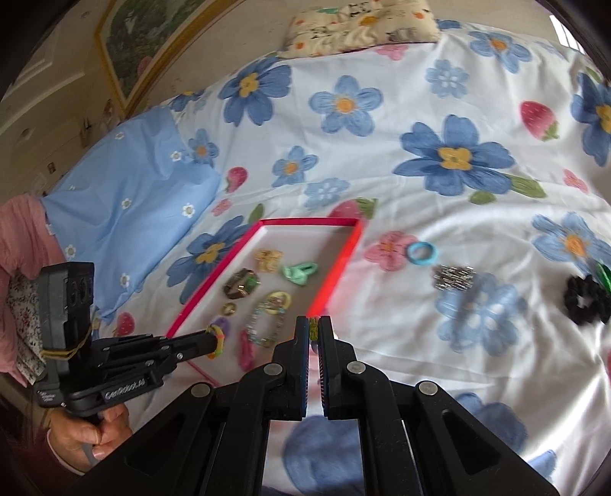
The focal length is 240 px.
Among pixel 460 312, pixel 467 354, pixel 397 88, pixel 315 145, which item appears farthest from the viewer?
pixel 315 145

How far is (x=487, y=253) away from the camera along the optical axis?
23.1 centimetres

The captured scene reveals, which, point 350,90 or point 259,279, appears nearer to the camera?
point 259,279

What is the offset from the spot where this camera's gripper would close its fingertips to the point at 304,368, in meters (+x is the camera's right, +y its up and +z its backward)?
(-0.003, -0.004, 0.047)

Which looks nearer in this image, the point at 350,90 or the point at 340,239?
the point at 340,239

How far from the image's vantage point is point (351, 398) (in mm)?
65

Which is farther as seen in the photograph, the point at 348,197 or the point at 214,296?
the point at 348,197

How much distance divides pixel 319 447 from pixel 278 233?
0.350 m

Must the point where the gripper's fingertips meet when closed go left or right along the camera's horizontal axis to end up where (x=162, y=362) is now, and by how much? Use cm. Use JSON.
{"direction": "left", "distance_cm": 9.0}

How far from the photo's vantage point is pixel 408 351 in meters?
0.194

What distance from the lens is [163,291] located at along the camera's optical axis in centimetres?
47.5

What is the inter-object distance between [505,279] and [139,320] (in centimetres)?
67.0

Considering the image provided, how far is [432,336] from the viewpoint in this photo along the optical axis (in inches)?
7.76

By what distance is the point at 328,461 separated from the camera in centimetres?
13.1

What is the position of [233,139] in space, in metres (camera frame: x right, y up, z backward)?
(-0.241, 0.385, -0.647)

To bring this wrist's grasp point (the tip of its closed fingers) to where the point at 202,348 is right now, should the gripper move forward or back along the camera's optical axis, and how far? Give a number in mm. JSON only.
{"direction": "forward", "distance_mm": 41}

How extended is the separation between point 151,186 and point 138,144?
0.705ft

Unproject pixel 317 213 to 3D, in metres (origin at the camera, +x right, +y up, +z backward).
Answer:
(0.015, 0.098, -0.474)

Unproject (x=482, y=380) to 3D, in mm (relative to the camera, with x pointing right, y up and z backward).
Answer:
(146, -101, -139)

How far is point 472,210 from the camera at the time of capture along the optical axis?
0.287 m

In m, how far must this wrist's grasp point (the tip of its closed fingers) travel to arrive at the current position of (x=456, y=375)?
0.141

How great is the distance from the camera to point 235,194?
701 millimetres

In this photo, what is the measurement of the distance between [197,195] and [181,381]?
0.624 metres

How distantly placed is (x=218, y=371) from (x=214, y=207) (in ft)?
1.912

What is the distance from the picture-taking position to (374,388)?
0.207 ft

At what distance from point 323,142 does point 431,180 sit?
0.958 feet

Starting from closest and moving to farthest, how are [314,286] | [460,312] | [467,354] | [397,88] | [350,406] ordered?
[350,406], [467,354], [460,312], [314,286], [397,88]
